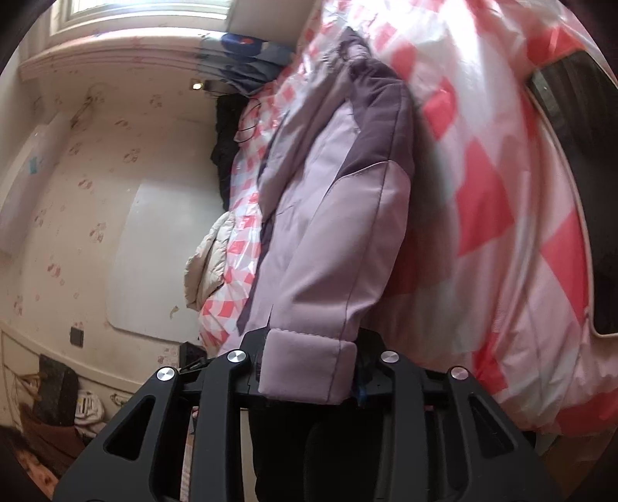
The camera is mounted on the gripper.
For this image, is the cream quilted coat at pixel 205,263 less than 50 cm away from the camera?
no
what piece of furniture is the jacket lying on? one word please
bed
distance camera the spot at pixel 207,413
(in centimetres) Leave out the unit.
5.1
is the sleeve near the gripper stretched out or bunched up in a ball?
stretched out
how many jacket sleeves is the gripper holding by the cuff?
the gripper is holding one sleeve.
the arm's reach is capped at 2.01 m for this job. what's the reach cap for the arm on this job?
the arm's reach is capped at 2.01 m.
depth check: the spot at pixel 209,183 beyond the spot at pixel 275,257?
yes
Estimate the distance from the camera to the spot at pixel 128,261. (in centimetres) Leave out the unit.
95.2
